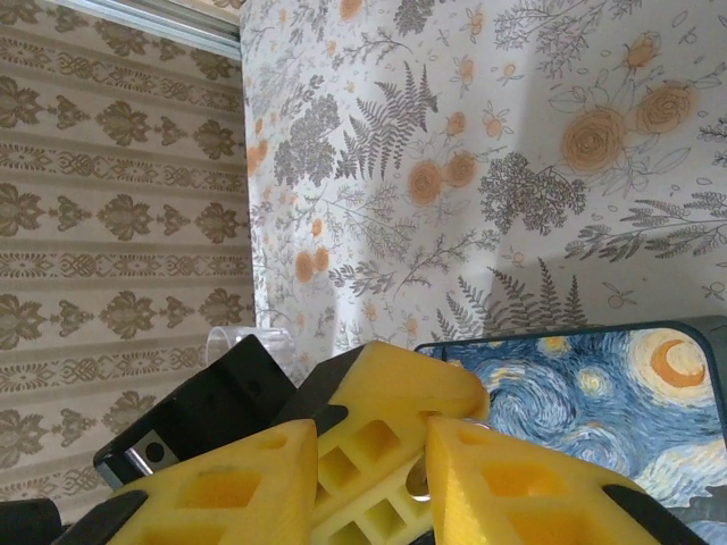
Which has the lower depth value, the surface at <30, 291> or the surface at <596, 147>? the surface at <596, 147>
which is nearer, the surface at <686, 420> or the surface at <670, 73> the surface at <686, 420>
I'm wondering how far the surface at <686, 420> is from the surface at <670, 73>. 0.193 meters
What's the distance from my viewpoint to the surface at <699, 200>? 0.241 meters
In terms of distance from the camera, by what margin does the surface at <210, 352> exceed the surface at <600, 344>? 0.353 meters
